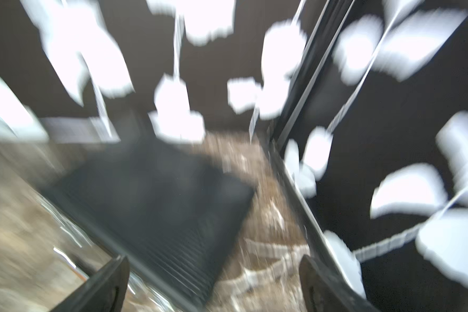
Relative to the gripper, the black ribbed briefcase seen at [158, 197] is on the left.
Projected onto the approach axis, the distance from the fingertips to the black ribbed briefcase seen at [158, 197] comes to 13.3cm.
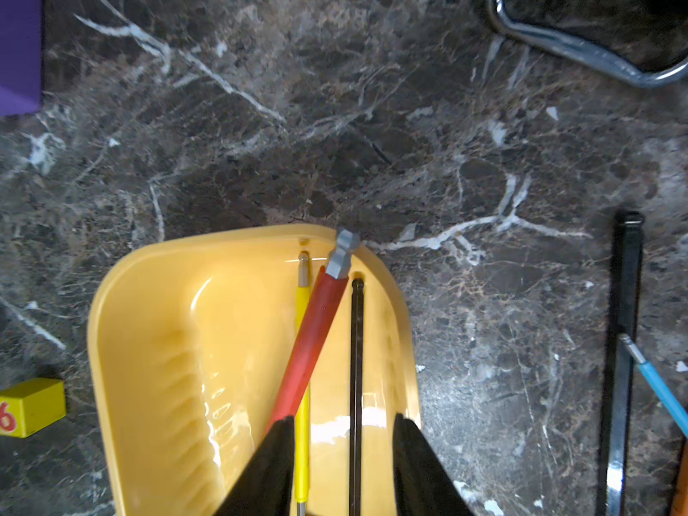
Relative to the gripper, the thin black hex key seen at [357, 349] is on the right.
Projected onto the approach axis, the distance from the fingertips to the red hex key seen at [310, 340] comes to 4.7cm.
